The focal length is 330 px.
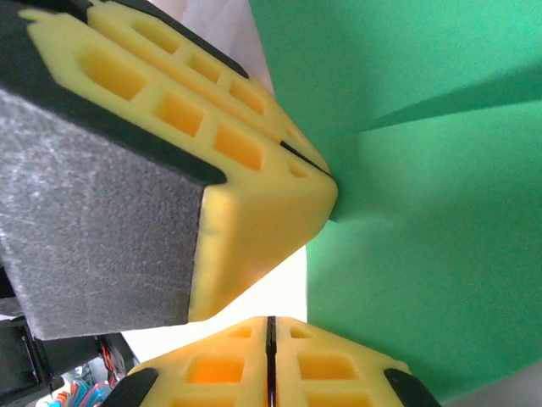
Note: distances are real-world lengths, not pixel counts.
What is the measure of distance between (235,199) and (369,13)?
46mm

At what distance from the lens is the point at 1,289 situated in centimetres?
7.3

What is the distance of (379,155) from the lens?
0.232ft

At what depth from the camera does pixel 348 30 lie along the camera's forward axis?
0.069 metres

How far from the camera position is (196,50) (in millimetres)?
79

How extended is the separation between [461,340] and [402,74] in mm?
54

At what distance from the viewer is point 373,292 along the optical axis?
3.20 inches

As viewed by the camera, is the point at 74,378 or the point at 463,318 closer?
the point at 463,318

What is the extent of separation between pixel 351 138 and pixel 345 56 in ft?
0.057

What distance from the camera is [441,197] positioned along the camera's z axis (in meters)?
0.063

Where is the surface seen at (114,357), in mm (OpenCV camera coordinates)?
(-180, 173, 380)

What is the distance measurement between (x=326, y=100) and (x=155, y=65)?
0.125 ft

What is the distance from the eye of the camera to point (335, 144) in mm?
79

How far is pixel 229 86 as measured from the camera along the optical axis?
7.8cm

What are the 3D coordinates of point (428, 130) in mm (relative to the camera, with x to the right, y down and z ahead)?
(29, -14, 62)

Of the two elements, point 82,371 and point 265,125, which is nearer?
point 265,125

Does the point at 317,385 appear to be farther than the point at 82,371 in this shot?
No
